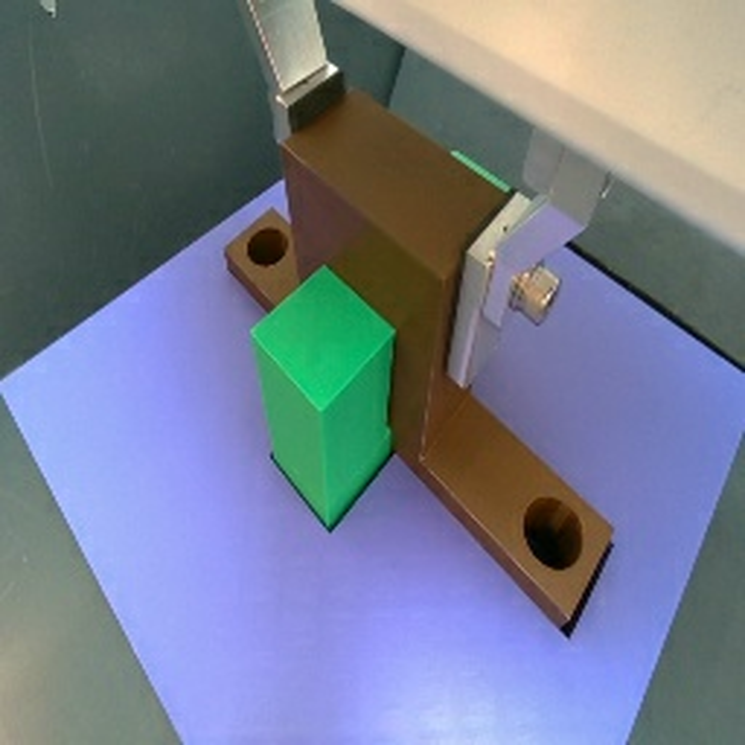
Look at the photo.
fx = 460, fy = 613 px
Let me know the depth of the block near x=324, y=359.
128 millimetres.
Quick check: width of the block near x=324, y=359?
Maybe 40 millimetres.
